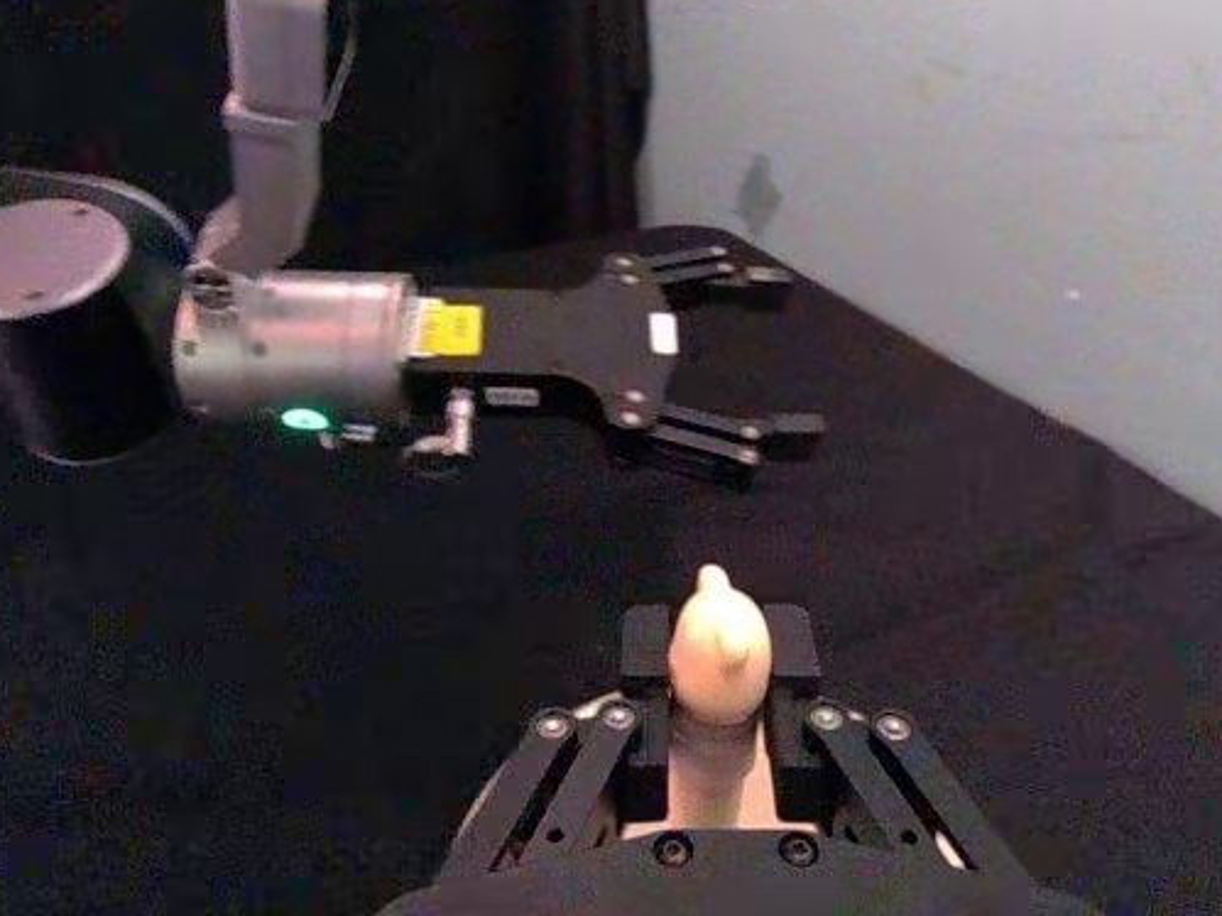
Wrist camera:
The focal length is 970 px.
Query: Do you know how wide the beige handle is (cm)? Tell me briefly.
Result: Side to side, the width of the beige handle is about 1.5 cm.
